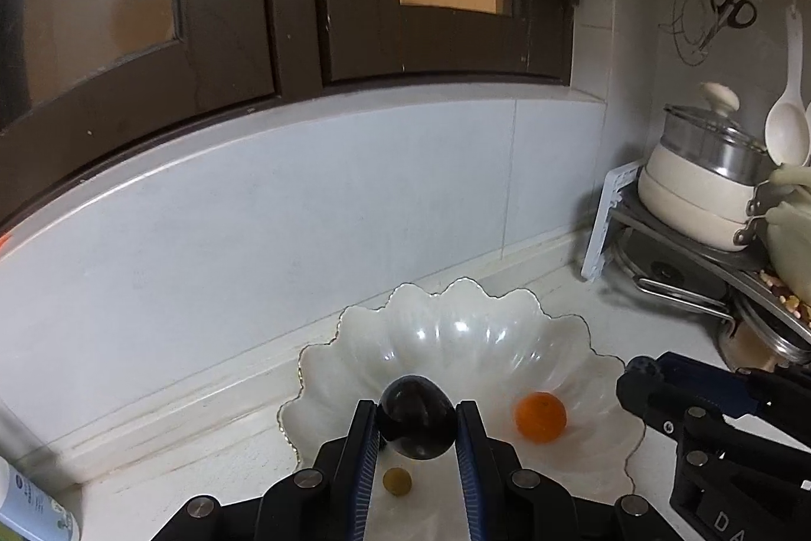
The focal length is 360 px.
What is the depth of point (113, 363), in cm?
23.5
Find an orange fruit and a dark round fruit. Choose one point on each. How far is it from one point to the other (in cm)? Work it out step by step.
Orange fruit: pixel (539, 411), depth: about 28.8 cm
Dark round fruit: pixel (415, 411), depth: about 11.2 cm
Gap across the image: about 11.5 cm
Depth gap = 28.8 - 11.2 = 17.6 cm
Straight-line distance = sqrt(gap across the image^2 + depth gap^2) = sqrt(11.5^2 + 17.6^2) = 21.0 cm
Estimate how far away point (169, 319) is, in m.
0.25
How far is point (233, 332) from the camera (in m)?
0.30
